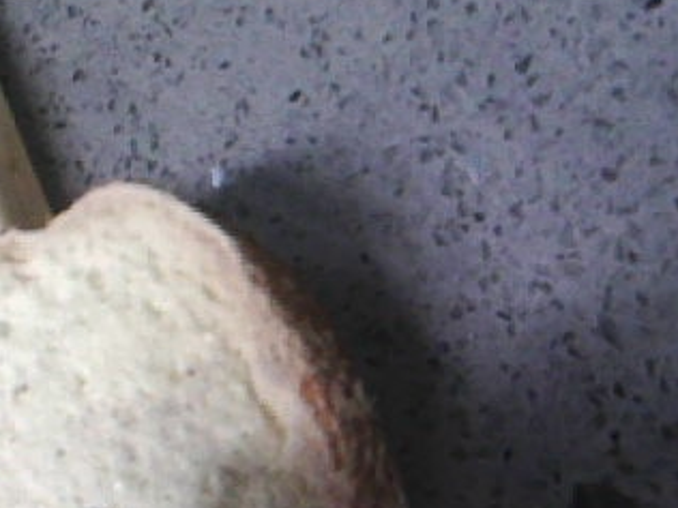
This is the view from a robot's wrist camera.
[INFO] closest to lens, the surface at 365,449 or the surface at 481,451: the surface at 365,449
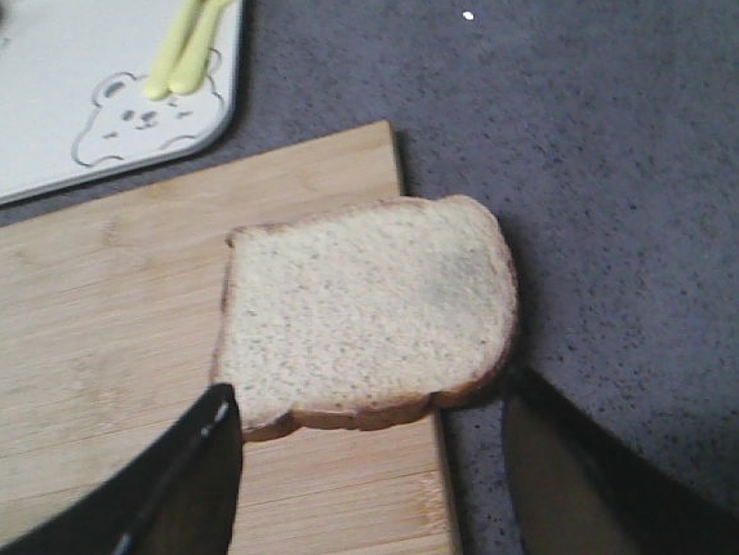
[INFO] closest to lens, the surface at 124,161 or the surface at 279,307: the surface at 279,307
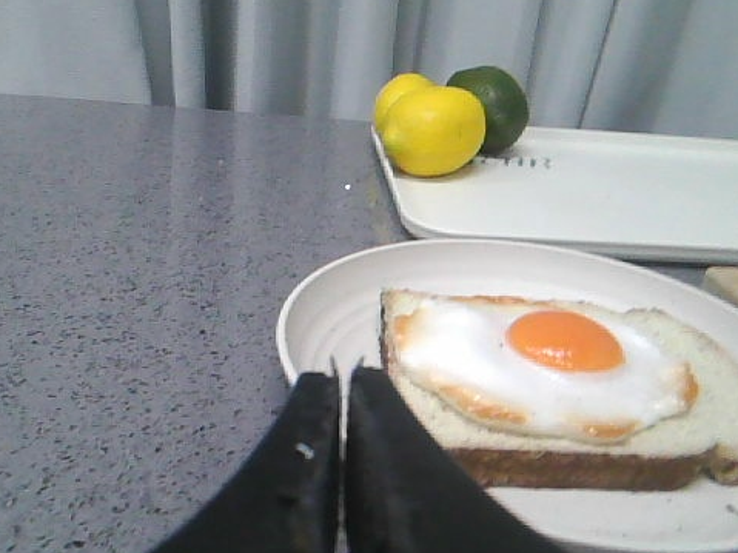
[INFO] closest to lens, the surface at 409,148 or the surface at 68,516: the surface at 68,516
